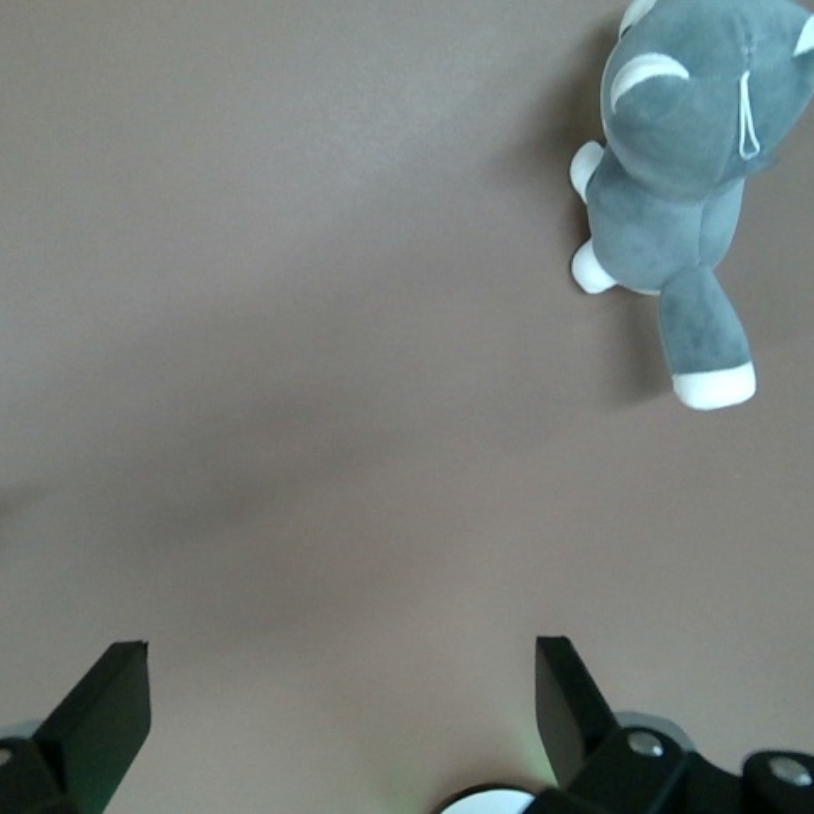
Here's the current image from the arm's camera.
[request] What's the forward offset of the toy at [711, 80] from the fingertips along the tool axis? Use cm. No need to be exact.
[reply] About 21 cm.
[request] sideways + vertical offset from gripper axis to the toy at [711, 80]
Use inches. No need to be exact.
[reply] Shift 7 in right and 8 in up.
